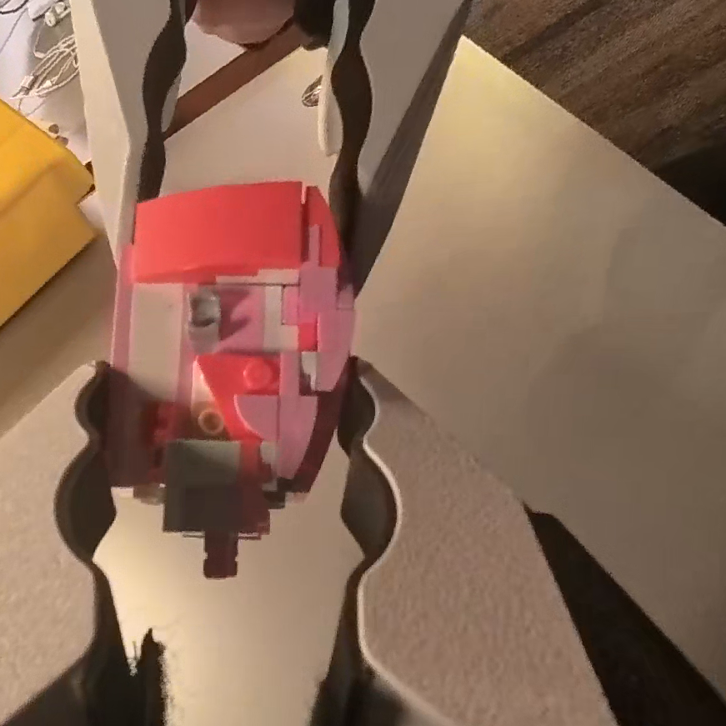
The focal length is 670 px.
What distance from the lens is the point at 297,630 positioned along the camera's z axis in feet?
0.603

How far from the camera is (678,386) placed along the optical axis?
0.642 ft

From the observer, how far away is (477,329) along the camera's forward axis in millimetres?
237

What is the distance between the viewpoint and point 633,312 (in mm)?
218

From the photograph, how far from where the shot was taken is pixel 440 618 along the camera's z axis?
7.8cm

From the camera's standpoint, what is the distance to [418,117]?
0.151m

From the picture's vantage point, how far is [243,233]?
125 millimetres

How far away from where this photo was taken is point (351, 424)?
0.133m
